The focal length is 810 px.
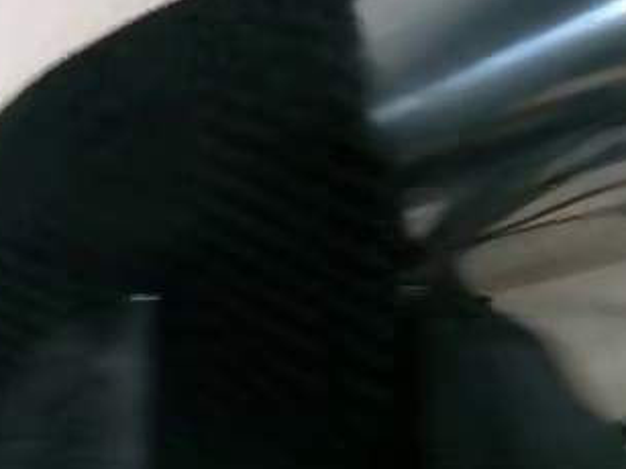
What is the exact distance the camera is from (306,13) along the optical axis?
0.099 metres

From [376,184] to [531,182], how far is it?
2.2 cm

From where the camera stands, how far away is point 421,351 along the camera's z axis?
0.095 metres

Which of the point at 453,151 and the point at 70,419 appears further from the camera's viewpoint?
the point at 453,151

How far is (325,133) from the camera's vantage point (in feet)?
0.309

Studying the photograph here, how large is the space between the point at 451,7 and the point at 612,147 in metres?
0.024

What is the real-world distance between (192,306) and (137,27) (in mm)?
47

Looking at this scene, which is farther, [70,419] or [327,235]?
[327,235]

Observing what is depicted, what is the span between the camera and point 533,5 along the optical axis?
93 millimetres

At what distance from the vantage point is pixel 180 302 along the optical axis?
98mm

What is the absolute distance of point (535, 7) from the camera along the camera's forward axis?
3.65 inches

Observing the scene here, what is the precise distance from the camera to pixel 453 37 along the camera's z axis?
3.76 inches

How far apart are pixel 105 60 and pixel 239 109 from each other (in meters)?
0.032

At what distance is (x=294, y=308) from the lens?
0.307 feet

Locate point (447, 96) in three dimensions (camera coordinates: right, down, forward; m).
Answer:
(0.015, -0.016, 0.098)

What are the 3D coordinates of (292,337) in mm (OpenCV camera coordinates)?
(-2, 12, 94)

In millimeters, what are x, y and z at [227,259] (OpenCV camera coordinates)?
(-10, 3, 95)

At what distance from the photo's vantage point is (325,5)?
0.327 feet

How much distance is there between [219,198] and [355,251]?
0.68 inches
